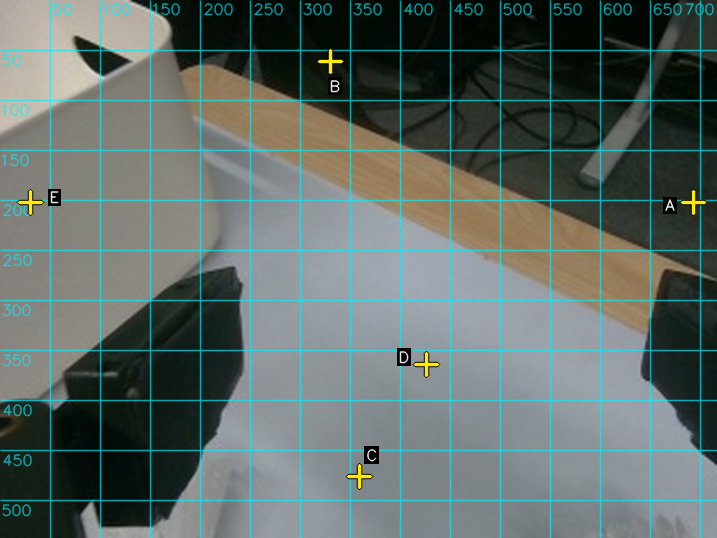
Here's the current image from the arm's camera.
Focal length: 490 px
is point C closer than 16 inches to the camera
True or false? True.
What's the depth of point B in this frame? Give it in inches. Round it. 58
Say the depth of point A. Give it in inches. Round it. 51
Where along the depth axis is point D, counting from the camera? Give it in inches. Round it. 11
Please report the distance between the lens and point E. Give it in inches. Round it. 8
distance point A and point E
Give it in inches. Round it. 60
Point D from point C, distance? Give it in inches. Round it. 3
